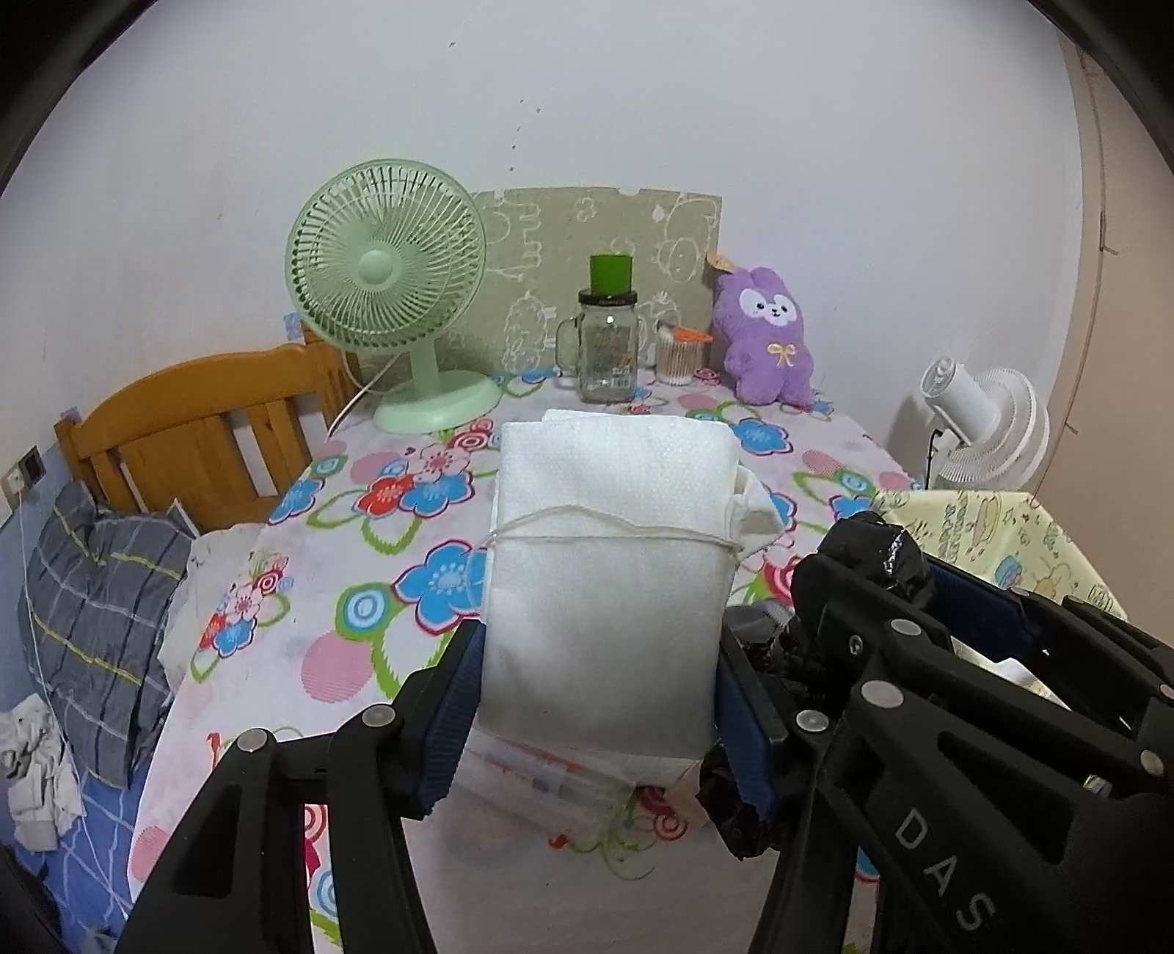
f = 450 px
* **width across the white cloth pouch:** 6.3 cm
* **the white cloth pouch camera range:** 10.7 cm
